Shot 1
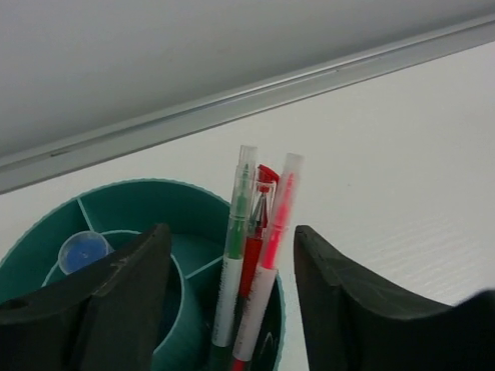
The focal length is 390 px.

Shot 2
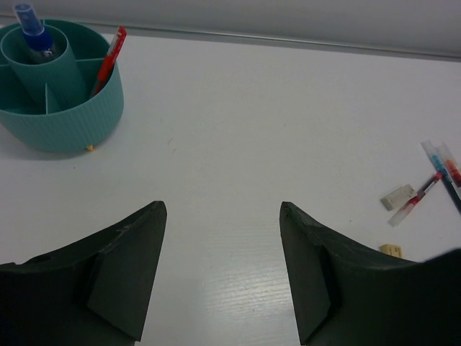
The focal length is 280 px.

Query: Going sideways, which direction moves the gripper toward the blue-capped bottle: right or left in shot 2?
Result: Left
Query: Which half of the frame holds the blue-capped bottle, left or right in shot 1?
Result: Left
